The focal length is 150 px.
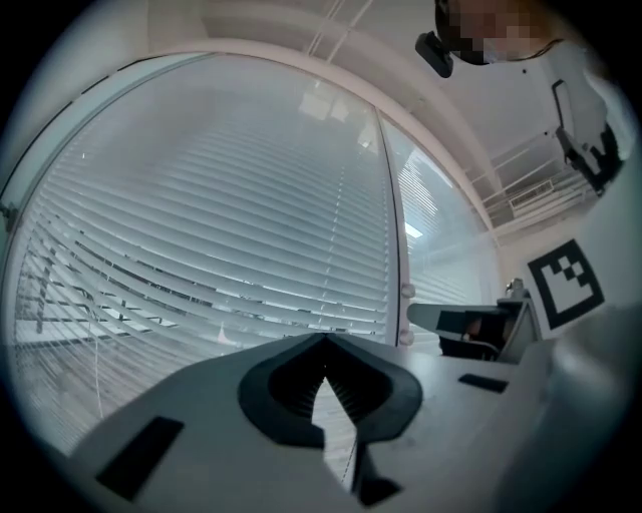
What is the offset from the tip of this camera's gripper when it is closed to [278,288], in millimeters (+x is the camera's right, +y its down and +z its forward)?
(-76, -4, 116)

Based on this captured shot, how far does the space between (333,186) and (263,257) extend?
0.228 m

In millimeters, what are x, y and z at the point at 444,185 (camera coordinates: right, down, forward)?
(842, -487, 817)

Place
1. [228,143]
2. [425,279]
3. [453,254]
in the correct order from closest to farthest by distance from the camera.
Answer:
1. [228,143]
2. [425,279]
3. [453,254]

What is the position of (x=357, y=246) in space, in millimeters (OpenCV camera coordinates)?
(74, -20, 310)

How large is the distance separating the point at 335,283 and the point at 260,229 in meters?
0.159

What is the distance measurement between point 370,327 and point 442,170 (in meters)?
1.409

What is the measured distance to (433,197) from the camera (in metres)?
0.621

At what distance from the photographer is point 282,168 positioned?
29.1 cm

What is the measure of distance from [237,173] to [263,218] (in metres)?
0.113

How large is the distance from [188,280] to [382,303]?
346 millimetres

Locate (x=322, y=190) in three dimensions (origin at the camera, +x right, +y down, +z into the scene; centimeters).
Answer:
(0.0, -14.5, 31.7)

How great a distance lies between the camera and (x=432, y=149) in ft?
3.532

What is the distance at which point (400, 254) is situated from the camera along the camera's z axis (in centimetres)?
33.8

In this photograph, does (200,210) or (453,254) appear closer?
(200,210)

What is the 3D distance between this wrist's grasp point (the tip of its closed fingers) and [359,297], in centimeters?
18.2

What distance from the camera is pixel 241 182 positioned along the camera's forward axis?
246mm

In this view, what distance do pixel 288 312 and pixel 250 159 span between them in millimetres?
307

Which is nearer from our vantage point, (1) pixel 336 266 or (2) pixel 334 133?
(1) pixel 336 266

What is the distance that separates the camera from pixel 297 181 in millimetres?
297

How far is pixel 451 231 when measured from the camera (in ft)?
1.993

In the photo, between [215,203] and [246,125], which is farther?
[246,125]

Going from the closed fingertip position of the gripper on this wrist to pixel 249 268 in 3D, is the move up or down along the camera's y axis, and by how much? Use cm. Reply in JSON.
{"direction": "up", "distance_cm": 3.6}

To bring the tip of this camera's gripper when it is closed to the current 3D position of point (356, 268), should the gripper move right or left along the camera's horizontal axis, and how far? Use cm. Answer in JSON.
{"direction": "right", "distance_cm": 6.0}

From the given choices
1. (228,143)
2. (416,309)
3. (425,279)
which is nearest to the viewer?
(416,309)

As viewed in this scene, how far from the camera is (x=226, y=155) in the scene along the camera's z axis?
246 millimetres

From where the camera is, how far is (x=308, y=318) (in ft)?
0.756
